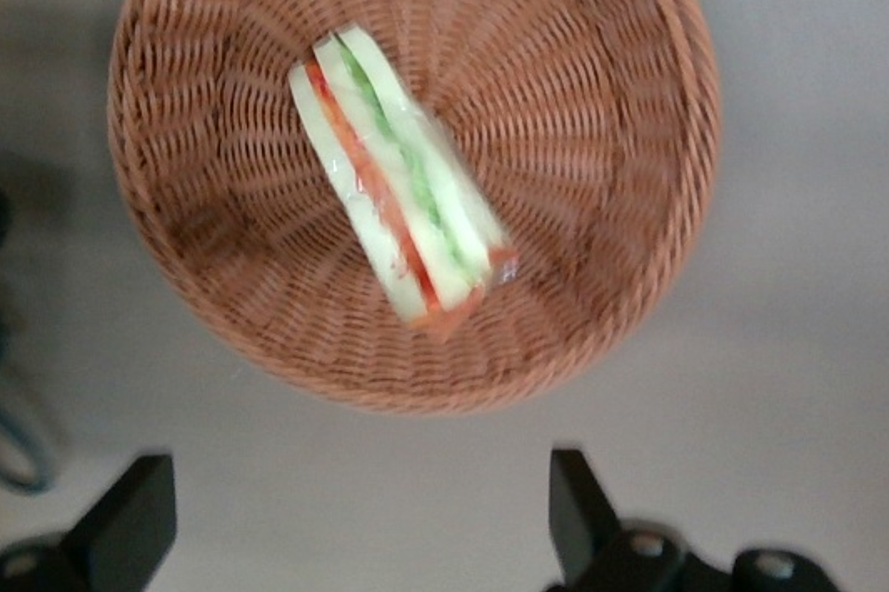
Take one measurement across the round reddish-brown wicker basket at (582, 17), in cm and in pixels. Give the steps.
Real size ≈ 28.5 cm
Edges: (109, 114), (719, 114)
Size in the image = 719 - 109 = 610 px
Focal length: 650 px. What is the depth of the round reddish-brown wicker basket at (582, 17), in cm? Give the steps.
Depth = focal length · real size / size in the image = 650 · 28.5 / 610 = 30.4 cm
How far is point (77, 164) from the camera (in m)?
0.370
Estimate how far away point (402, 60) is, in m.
0.331
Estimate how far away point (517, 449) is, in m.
0.430
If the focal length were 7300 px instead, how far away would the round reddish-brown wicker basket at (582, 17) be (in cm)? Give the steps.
Depth = focal length · real size / size in the image = 7300 · 28.5 / 610 = 341.1 cm
